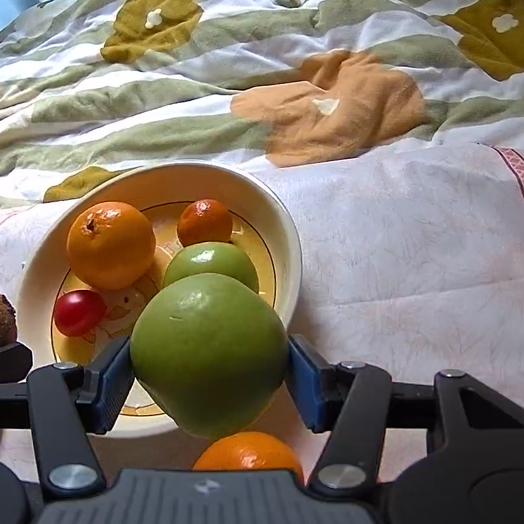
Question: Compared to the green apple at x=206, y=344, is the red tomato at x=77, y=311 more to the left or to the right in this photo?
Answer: left

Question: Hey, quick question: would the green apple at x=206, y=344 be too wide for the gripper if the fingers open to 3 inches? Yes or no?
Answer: No.

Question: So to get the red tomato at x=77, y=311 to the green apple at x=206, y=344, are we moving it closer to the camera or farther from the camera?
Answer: closer

